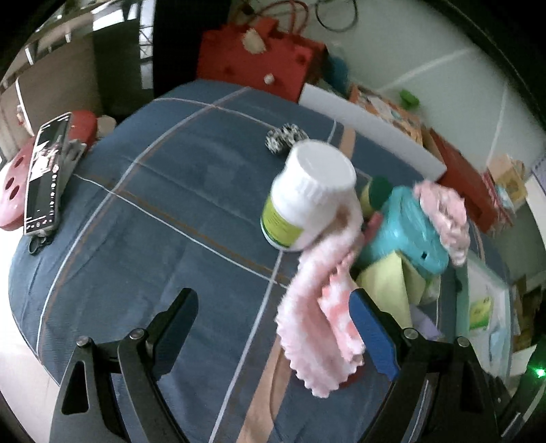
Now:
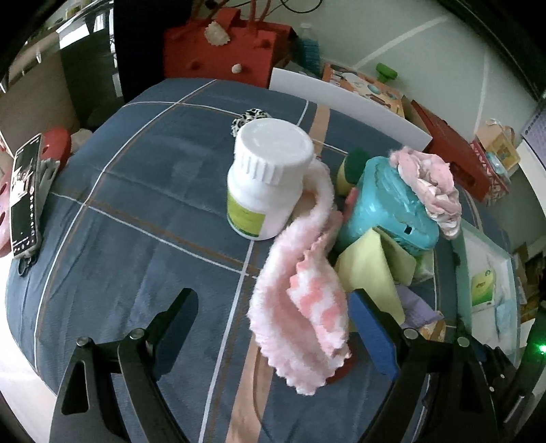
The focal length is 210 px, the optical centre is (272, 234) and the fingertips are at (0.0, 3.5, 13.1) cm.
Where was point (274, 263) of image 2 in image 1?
[307, 274]
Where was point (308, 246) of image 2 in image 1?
[338, 262]
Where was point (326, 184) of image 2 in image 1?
[356, 207]
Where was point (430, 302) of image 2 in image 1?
[434, 321]
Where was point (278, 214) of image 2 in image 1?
[314, 230]
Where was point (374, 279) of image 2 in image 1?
[392, 297]
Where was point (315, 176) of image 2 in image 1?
[346, 198]
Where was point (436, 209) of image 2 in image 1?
[449, 239]
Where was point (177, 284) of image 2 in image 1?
[206, 285]
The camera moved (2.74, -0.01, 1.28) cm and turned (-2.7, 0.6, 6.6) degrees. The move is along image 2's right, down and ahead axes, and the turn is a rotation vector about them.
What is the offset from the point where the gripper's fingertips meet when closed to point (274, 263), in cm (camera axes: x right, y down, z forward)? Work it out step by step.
In image 1: (307, 274)
Lens distortion: small
Without the rotation = (307, 274) rotated by (2.7, -0.6, -6.6) degrees = (308, 260)
Disparity in x = 308 - 274 = 34 px
Pixels from centre = 308 - 272 = 36 px
Depth = (focal length · move right - pixels from centre · move ahead) / disparity = (210 · 2.74 - 36 · 1.28) / 34 = (575.4 - 46.08) / 34 = 529.32 / 34 = 15.6 cm
Right of the camera = (x - centre x) · depth / focal length = (274 - 272) · 15.6 / 210 = 0.1 cm
Down from the camera = (y - centre y) · depth / focal length = (263 - 234) · 15.6 / 210 = 2.2 cm
Offset = (right, down, depth) - fingertips = (0.1, 2.2, 15.6) - (0.0, 3.5, 13.1) = (0.1, -1.3, 2.5) cm
Between the fingers? no
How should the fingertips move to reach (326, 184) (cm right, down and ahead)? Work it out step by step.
In image 1: (356, 207)
Lens distortion: too large to triangulate
Depth by eye ≈ 16.7 cm
Right of the camera ≈ 4.5 cm
Down from the camera ≈ -4.1 cm
Offset = (right, down, depth) - fingertips = (4.5, -4.1, 16.7) - (0.0, 3.5, 13.1) = (4.5, -7.6, 3.6) cm
Between the fingers? no
